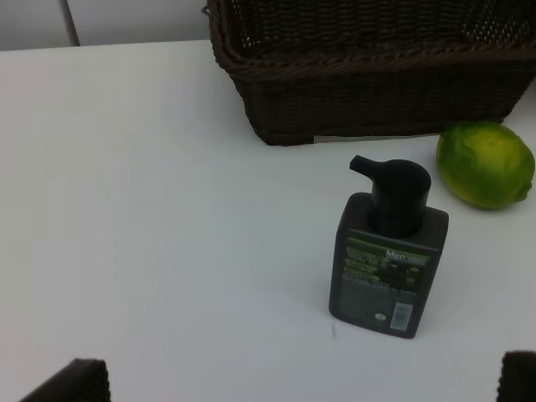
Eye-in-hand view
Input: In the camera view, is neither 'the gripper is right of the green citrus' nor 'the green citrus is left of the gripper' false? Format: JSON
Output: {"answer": "no"}
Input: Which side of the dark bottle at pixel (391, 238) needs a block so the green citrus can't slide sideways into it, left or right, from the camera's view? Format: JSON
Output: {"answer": "right"}
